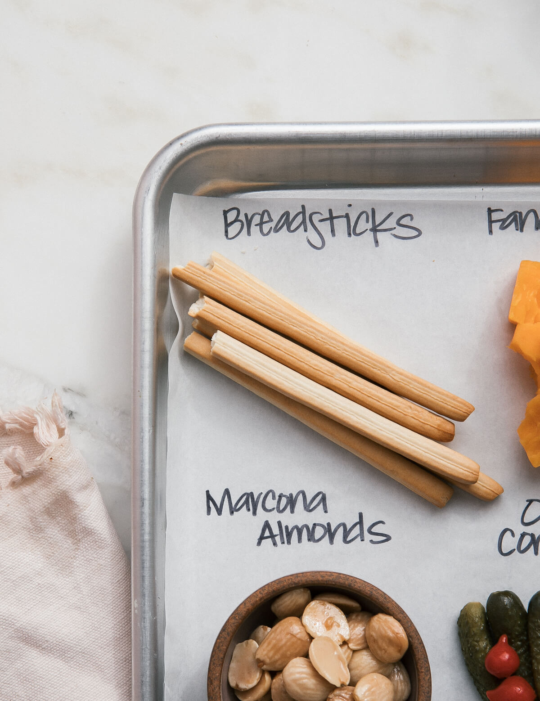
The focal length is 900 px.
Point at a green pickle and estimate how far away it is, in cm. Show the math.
Position in the image: (511, 626)
Opposite edges: (497, 591), (533, 685)
Size in pixels = sqrt((533 - 497)^2 + (685 - 591)^2) = 101 px
Physical size: about 3.8 cm
Depth = focal length * physical size / size in pixels = 900 * 3.8 / 101 = 33.9 cm
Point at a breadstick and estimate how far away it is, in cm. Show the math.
Position in the image: (312, 333)
Opposite edges: (174, 267), (466, 415)
Size in pixels = sqrt((466 - 174)^2 + (415 - 267)^2) = 327 px
Physical size: about 13.3 cm
Depth = focal length * physical size / size in pixels = 900 * 13.3 / 327 = 36.6 cm
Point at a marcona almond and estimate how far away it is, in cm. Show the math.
Position in the image: (282, 644)
Opposite edges: (260, 667), (302, 625)
Size in pixels = sqrt((302 - 260)^2 + (667 - 625)^2) = 59 px
Physical size: about 2.1 cm
Depth = focal length * physical size / size in pixels = 900 * 2.1 / 59 = 32.0 cm
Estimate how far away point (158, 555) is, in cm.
36.3
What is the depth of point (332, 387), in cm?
36.5
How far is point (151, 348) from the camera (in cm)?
36.3
